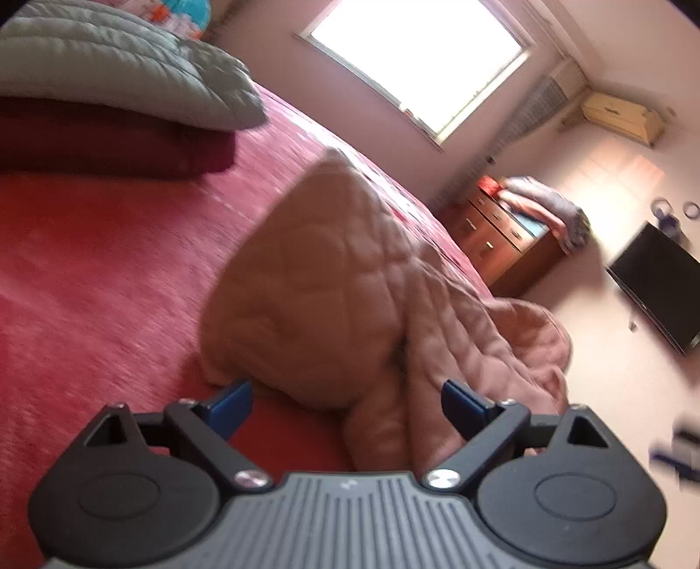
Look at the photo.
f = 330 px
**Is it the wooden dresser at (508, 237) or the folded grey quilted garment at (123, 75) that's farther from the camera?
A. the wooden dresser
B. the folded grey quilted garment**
A

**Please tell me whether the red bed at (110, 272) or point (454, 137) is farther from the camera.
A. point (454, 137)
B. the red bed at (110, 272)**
A

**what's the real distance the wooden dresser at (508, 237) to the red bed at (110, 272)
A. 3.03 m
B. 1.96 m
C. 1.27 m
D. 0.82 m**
B

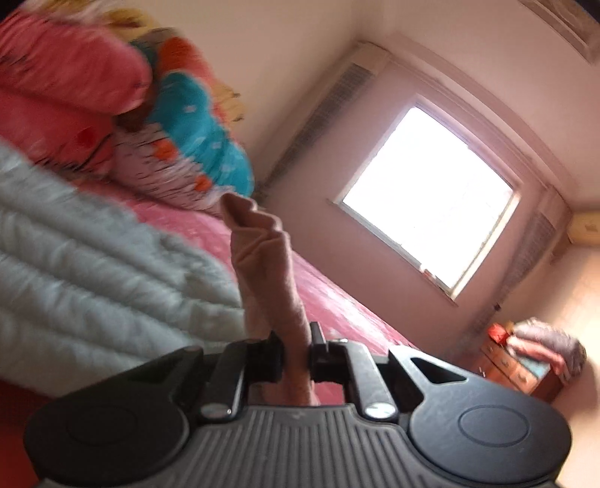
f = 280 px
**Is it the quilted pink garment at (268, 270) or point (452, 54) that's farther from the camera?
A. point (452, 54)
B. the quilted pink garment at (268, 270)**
A

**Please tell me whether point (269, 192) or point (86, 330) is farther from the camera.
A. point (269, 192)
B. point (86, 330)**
A

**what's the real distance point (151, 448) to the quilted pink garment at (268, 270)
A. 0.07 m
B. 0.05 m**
A

